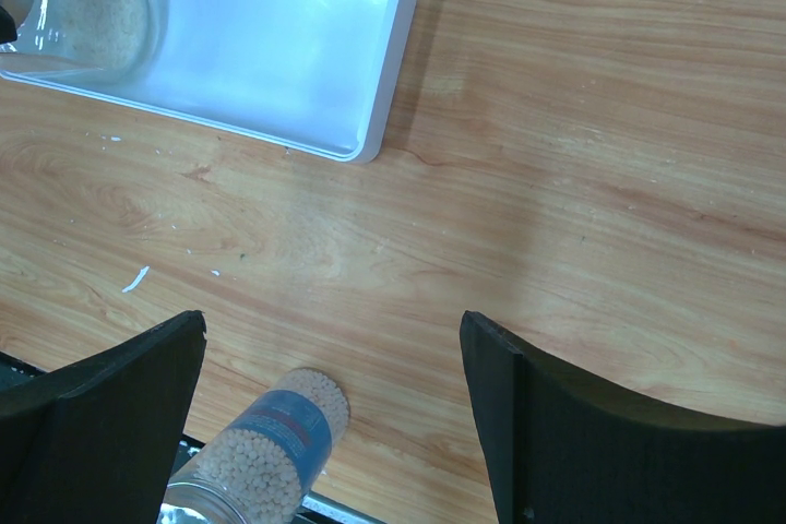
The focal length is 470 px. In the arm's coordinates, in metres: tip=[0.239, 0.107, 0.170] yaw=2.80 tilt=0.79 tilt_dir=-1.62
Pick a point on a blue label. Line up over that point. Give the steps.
Blue label: at (284, 417)
Where the gripper would land: (410, 263)
Error right in the image ≈ -0.058 m
Error up in the image ≈ -0.080 m
Image right, in the arm's axes = (cos(yaw), sin(yaw)) = (cos(2.80), sin(2.80)) = (-0.942, 0.335)
Image up, in the arm's axes = (-sin(yaw), cos(yaw)) = (-0.335, -0.942)
Move = error right × image right + error up × image up = -0.058 × (-0.942, 0.335) + (-0.080) × (-0.335, -0.942) = (0.081, 0.056) m
Goal = tip + move = (0.239, 0.107) + (0.081, 0.056) = (0.320, 0.163) m
Distance to move = √(0.081² + 0.056²) = 0.098 m
Lined up before the move (within 0.02 m)? 0.098 ≥ 0.02, so no
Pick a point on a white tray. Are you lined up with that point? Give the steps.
White tray: at (274, 71)
Where the gripper would land: (410, 263)
Error right in the image ≈ -0.087 m
Error up in the image ≈ 0.122 m
Image right, in the arm's axes = (cos(yaw), sin(yaw)) = (cos(2.80), sin(2.80)) = (-0.942, 0.335)
Image up, in the arm's axes = (-sin(yaw), cos(yaw)) = (-0.335, -0.942)
Move = error right × image right + error up × image up = -0.087 × (-0.942, 0.335) + 0.122 × (-0.335, -0.942) = (0.041, -0.144) m
Goal = tip + move = (0.239, 0.107) + (0.041, -0.144) = (0.280, -0.037) m
Distance to move = √(0.041² + (-0.144)²) = 0.150 m
Lined up (within 0.02 m)? 0.150 ≥ 0.02, so no
